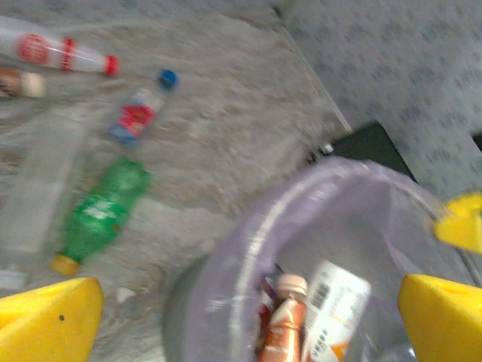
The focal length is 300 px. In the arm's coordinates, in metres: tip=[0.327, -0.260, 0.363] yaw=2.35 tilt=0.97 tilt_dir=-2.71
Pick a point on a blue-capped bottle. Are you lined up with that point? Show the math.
Blue-capped bottle: at (137, 115)
Where the gripper would land if it went straight down: (129, 312)
Gap right in the picture ≈ -0.037 m (measured in the arm's xy plane; from this camera angle, the point appears right of the landing spot)
Gap up in the picture ≈ 0.256 m
Picture right, in the arm's axes = (cos(yaw), sin(yaw)) = (cos(2.35), sin(2.35)) = (-0.703, 0.711)
Picture up, in the arm's axes = (-sin(yaw), cos(yaw)) = (-0.711, -0.703)
Move = gap right × picture right + gap up × picture up = -0.037 × (-0.703, 0.711) + 0.256 × (-0.711, -0.703) = (-0.156, -0.206) m
New position = tip + move = (0.327, -0.260) + (-0.156, -0.206) = (0.171, -0.466) m
Length of the move = √((-0.156)² + (-0.206)²) = 0.258 m
Lined up (within 0.02 m)? 0.258 ≥ 0.02, so no
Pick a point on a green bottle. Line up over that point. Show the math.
Green bottle: at (102, 212)
Where the gripper would land if it went straight down: (129, 312)
Gap right in the picture ≈ -0.055 m
Gap up in the picture ≈ 0.106 m
Picture right, in the arm's axes = (cos(yaw), sin(yaw)) = (cos(2.35), sin(2.35)) = (-0.703, 0.711)
Picture up, in the arm's axes = (-sin(yaw), cos(yaw)) = (-0.711, -0.703)
Move = gap right × picture right + gap up × picture up = -0.055 × (-0.703, 0.711) + 0.106 × (-0.711, -0.703) = (-0.037, -0.114) m
New position = tip + move = (0.327, -0.260) + (-0.037, -0.114) = (0.290, -0.374) m
Length of the move = √((-0.037)² + (-0.114)²) = 0.120 m
Lined up before moving (within 0.02 m)? 0.120 ≥ 0.02, so no
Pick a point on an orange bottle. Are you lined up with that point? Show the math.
Orange bottle: at (286, 325)
Where the gripper would land if it went straight down: (129, 312)
Gap right in the picture ≈ 0.134 m
Gap up in the picture ≈ -0.012 m
Picture right, in the arm's axes = (cos(yaw), sin(yaw)) = (cos(2.35), sin(2.35)) = (-0.703, 0.711)
Picture up, in the arm's axes = (-sin(yaw), cos(yaw)) = (-0.711, -0.703)
Move = gap right × picture right + gap up × picture up = 0.134 × (-0.703, 0.711) + (-0.012) × (-0.711, -0.703) = (-0.086, 0.104) m
New position = tip + move = (0.327, -0.260) + (-0.086, 0.104) = (0.241, -0.156) m
Length of the move = √((-0.086)² + 0.104²) = 0.135 m
Lined up (within 0.02 m)? 0.135 ≥ 0.02, so no
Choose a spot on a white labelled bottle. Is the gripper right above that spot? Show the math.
White labelled bottle: at (335, 305)
Where the gripper would land if it went straight down: (129, 312)
Gap right in the picture ≈ 0.191 m
Gap up in the picture ≈ 0.007 m
Picture right, in the arm's axes = (cos(yaw), sin(yaw)) = (cos(2.35), sin(2.35)) = (-0.703, 0.711)
Picture up, in the arm's axes = (-sin(yaw), cos(yaw)) = (-0.711, -0.703)
Move = gap right × picture right + gap up × picture up = 0.191 × (-0.703, 0.711) + 0.007 × (-0.711, -0.703) = (-0.139, 0.131) m
New position = tip + move = (0.327, -0.260) + (-0.139, 0.131) = (0.188, -0.129) m
Length of the move = √((-0.139)² + 0.131²) = 0.191 m
Lined up (within 0.02 m)? 0.191 ≥ 0.02, so no
